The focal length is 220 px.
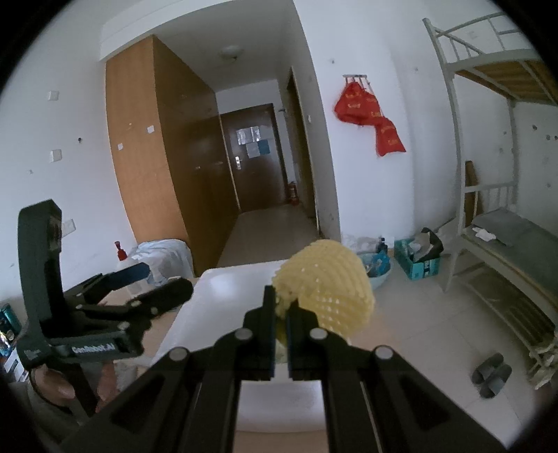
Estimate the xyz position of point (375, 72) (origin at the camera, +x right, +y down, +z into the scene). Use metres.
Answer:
(0.748, -1.286, 1.171)

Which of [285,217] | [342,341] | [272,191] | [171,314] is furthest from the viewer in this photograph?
[272,191]

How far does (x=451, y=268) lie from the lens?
3.631 ft

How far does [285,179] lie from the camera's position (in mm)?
3991

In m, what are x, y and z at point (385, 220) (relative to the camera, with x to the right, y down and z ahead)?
(0.889, -0.143, 1.644)

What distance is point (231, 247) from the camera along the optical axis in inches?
106.60

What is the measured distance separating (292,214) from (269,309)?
135.87 inches

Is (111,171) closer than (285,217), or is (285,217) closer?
(111,171)

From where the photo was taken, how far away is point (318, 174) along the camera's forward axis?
78.66 inches

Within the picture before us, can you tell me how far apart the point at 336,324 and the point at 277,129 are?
4.065m

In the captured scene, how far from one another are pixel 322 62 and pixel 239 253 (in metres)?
2.161

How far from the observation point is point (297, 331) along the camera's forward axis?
0.081 meters

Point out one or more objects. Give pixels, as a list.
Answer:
- yellow foam net (324, 282)

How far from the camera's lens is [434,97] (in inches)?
47.56

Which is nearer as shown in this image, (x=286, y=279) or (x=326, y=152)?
(x=286, y=279)

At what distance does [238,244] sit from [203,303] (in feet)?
8.448

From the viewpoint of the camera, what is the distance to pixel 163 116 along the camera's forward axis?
4.584 feet

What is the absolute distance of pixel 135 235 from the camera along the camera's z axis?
5.573 feet
